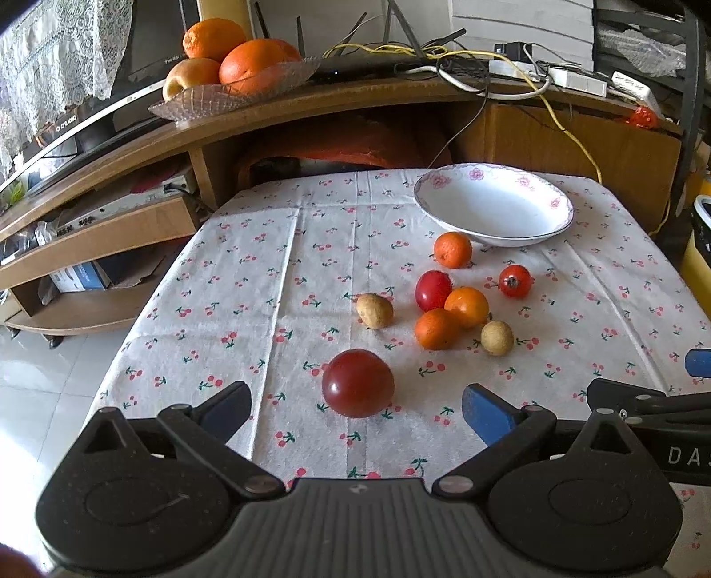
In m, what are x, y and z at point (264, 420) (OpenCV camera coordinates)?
(-0.060, 0.073, 0.201)

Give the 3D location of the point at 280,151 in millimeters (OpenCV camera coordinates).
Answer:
(-115, -235, 450)

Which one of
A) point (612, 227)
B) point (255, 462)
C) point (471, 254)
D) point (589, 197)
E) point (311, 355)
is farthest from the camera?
point (589, 197)

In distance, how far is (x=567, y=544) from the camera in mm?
37

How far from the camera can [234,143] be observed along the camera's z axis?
44.6cm

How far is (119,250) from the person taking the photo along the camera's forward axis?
16.00 inches

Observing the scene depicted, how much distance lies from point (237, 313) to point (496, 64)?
0.67 meters

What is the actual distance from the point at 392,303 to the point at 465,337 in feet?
0.22

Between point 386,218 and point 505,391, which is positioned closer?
point 505,391

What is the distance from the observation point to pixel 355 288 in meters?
0.29

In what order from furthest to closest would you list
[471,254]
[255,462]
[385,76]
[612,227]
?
1. [385,76]
2. [612,227]
3. [471,254]
4. [255,462]

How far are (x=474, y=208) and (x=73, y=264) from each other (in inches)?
25.24

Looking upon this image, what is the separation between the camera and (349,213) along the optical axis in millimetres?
383

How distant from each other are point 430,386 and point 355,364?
6.1 cm

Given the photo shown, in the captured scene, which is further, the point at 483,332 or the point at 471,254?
the point at 471,254

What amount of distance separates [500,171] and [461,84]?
0.13 metres

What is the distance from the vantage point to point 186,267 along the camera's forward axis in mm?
331

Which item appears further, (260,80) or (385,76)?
(385,76)

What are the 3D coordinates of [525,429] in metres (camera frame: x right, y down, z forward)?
(0.046, 0.033, 0.078)

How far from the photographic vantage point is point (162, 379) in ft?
0.74

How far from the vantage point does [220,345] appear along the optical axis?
0.817 ft

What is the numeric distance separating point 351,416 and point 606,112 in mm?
586

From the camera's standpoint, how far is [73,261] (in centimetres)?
41.6
